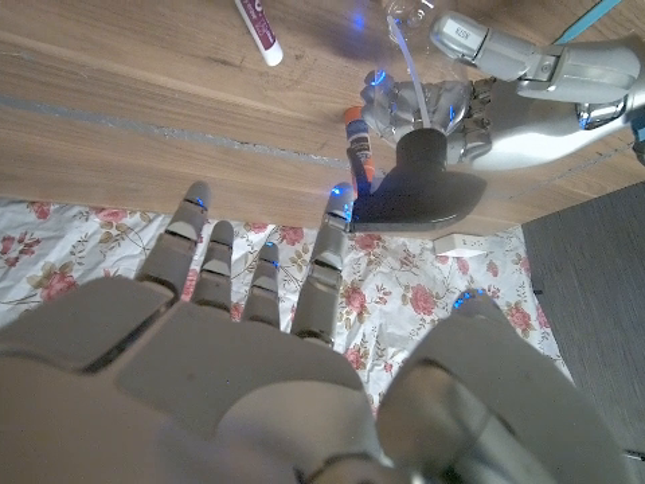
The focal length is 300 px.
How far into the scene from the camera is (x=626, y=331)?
1596mm

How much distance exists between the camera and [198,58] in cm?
28.8

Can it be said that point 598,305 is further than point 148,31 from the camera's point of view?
Yes

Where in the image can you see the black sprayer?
[415, 188]

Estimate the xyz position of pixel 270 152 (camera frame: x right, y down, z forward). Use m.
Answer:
(-0.077, -0.120, 0.439)

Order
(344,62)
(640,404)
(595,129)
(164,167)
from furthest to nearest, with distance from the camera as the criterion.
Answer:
(640,404) → (164,167) → (344,62) → (595,129)

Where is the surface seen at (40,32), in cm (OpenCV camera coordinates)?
(-24.1, -16.5, 24.4)

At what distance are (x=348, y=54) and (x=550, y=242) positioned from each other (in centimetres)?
204.7

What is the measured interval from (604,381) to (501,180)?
5.555 feet

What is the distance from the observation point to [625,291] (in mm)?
1611

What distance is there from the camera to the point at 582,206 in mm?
1783

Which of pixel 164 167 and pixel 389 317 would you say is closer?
pixel 164 167

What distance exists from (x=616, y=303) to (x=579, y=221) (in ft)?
1.387

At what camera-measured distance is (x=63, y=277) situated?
481mm

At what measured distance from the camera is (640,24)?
12.91 inches

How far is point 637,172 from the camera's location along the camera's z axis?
2.151ft

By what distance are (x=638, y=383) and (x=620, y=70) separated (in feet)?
6.743

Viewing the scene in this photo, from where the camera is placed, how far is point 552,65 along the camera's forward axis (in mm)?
186
